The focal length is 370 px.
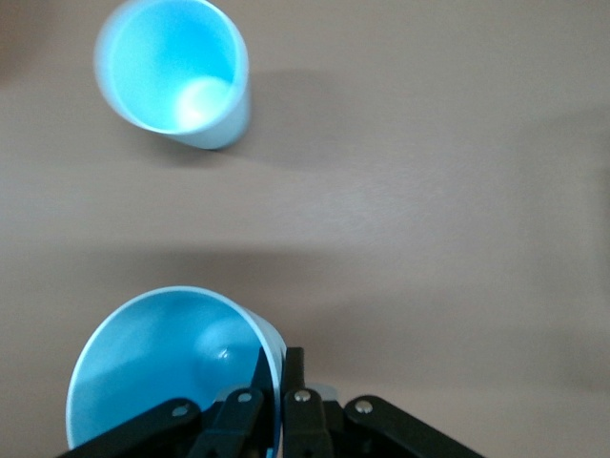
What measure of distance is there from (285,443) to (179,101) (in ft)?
0.831

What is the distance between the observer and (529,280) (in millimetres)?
280

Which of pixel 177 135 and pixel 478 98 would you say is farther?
pixel 478 98

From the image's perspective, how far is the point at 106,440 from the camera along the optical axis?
96 mm

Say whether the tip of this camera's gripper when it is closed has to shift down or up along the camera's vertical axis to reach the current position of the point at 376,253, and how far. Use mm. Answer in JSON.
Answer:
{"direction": "up", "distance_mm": 43}

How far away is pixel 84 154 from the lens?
0.278 m

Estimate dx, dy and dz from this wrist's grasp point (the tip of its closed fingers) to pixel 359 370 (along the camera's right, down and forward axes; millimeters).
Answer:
(50, 46, 114)

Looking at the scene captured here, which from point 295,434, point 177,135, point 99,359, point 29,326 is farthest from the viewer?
point 29,326

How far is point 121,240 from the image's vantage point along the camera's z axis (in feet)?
0.912

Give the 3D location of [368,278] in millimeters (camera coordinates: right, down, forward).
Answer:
(46, 36, 279)

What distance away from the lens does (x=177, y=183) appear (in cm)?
27.9

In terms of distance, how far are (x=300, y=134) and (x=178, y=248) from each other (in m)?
0.127

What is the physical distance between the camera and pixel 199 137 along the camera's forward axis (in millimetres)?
228

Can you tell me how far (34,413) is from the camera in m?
0.276

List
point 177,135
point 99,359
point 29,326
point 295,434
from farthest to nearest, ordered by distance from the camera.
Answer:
point 29,326 > point 177,135 > point 99,359 > point 295,434

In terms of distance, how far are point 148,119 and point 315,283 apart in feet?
0.532

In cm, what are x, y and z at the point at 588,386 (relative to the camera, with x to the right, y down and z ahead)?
(21.5, 12.0, 28.0)

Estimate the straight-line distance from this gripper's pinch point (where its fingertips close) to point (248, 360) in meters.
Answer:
0.060

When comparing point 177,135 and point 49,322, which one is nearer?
point 177,135

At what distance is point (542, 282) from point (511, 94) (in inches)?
5.75

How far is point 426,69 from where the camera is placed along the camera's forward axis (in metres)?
0.280

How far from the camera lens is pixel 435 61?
0.281 m

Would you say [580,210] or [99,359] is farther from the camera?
[580,210]

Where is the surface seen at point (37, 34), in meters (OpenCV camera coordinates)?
(-0.205, -0.149, 0.279)

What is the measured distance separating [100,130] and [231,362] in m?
0.201

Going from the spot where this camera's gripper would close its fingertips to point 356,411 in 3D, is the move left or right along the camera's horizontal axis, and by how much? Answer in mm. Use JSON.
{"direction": "right", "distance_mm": 25}

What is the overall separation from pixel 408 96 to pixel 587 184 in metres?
0.154
